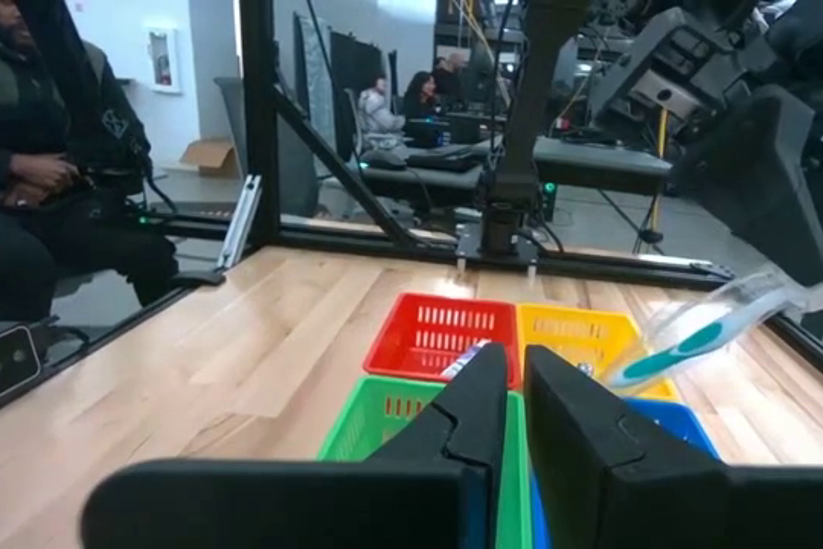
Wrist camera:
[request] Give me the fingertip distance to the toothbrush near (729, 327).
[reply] Approximately 140 mm.
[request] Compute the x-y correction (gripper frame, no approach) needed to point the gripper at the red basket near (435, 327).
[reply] Left by 53 mm and down by 161 mm.
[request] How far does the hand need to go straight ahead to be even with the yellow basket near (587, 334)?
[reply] Approximately 342 mm.
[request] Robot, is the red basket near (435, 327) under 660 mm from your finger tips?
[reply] Yes.
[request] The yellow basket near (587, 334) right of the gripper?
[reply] Yes.
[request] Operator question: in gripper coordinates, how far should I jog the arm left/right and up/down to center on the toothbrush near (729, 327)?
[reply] Right by 97 mm and down by 37 mm.
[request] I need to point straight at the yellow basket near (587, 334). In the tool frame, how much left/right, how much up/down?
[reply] Right by 98 mm and down by 167 mm.
